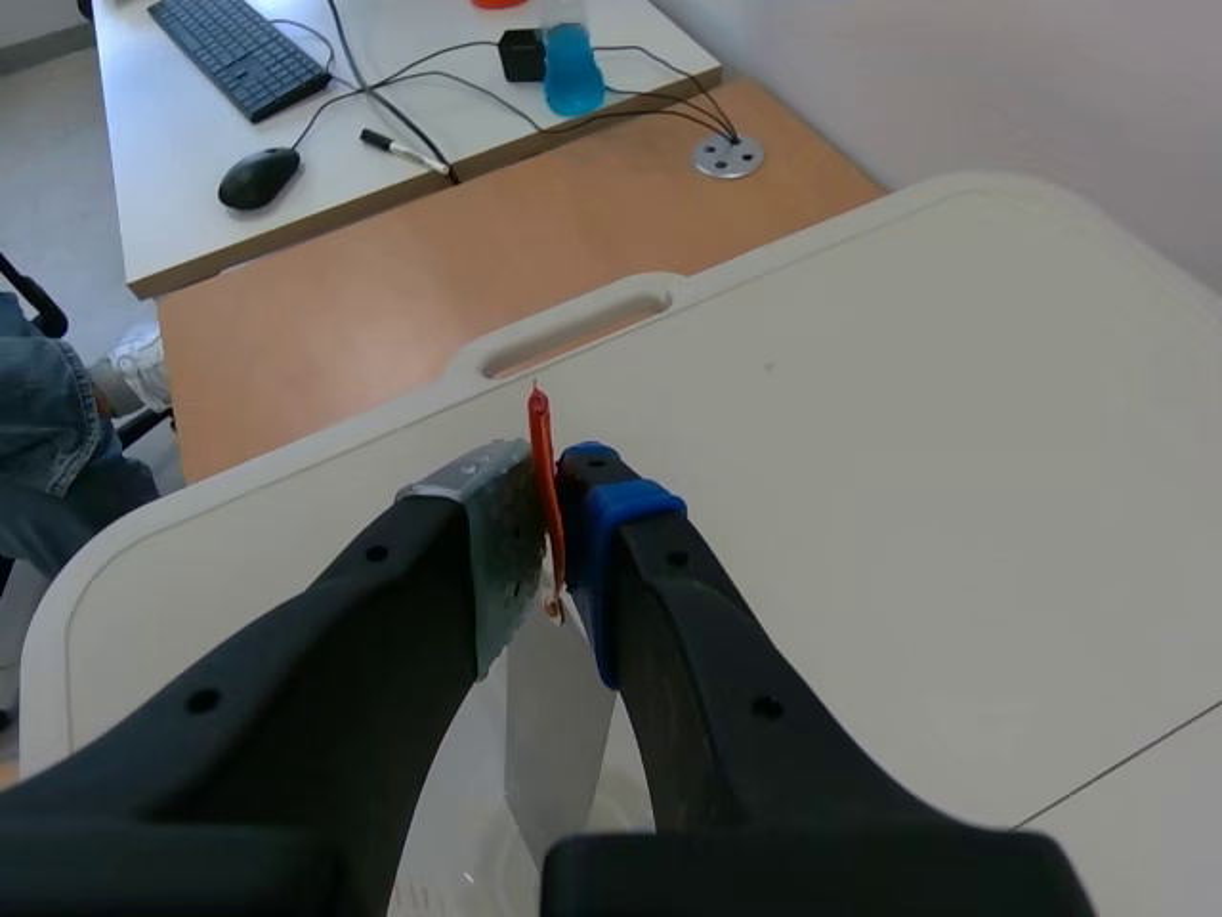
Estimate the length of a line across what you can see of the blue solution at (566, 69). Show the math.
Physical size ≈ 5.7 cm
Edges: (547, 69), (598, 69)
Apparent size = 598 − 547 = 51 px
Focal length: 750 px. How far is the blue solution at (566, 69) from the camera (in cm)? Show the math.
Depth = focal length × physical size / apparent size = 750 × 5.7 / 51 = 83.8 cm
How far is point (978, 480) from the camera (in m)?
0.307
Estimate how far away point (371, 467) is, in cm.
33.4
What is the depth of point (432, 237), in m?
0.764
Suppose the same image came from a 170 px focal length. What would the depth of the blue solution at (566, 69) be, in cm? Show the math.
Depth = focal length × physical size / apparent size = 170 × 5.7 / 51 = 19.0 cm
